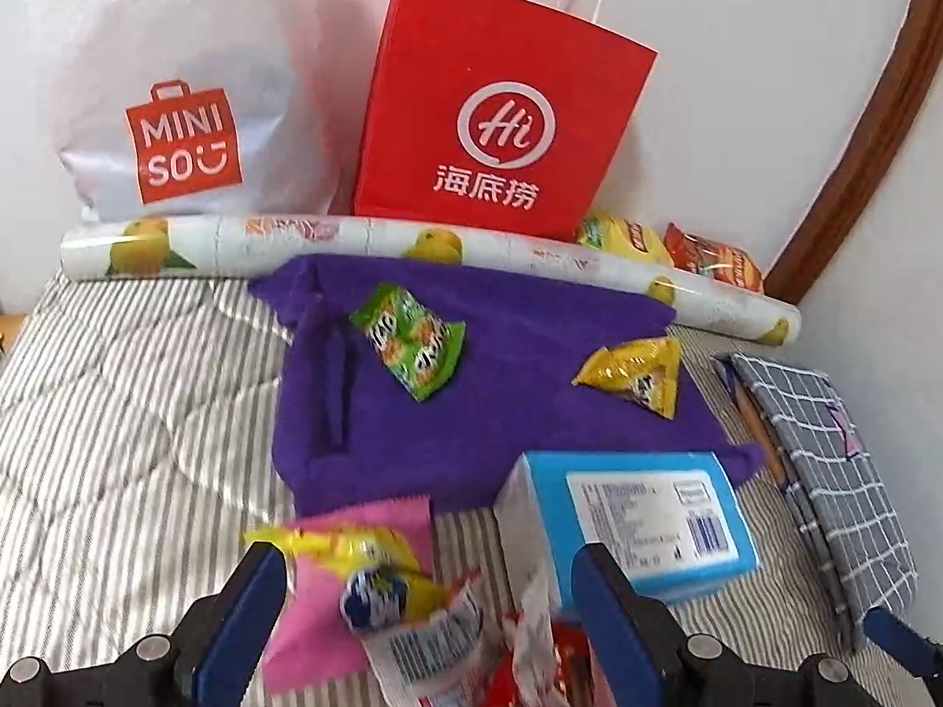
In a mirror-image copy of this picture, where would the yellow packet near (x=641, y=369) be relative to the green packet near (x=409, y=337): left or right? left
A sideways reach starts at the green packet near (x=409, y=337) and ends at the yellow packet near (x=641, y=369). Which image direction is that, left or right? right
